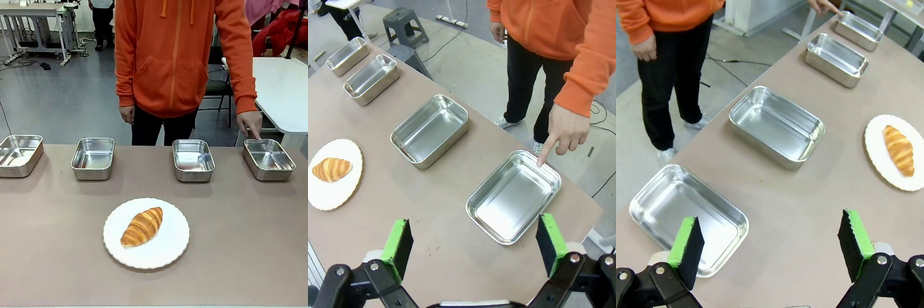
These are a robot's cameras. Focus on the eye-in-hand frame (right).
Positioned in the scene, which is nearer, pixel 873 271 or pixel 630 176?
pixel 873 271

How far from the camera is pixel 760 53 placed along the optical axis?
79.23 inches

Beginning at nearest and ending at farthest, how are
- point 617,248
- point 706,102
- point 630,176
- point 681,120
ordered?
point 617,248
point 630,176
point 681,120
point 706,102

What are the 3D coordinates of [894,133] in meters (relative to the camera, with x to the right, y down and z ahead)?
(0.327, -0.054, 0.595)

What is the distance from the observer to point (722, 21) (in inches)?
83.99

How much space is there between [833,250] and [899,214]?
0.19 meters

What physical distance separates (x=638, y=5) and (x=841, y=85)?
0.62 m

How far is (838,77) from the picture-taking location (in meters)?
0.66

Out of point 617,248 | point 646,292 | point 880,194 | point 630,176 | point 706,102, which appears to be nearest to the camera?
point 646,292

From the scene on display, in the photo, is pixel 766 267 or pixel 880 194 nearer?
pixel 766 267

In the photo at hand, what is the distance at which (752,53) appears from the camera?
2.00 meters

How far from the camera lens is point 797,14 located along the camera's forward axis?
8.116 feet

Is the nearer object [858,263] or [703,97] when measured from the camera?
[858,263]

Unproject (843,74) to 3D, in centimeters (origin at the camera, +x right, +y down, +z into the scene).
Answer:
(20.3, -21.8, 64.2)

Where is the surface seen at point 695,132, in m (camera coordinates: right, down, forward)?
(-0.475, -0.139, 1.539)

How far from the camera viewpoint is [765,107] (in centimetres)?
56.8

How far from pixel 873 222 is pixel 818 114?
0.29 metres

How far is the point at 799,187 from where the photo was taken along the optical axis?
0.50m

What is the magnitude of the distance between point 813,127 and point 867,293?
0.48 meters

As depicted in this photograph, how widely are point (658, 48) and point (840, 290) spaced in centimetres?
87.8

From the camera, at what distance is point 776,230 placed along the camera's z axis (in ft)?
1.47

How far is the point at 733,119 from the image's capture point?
51.0 cm

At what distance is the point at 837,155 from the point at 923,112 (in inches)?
16.16
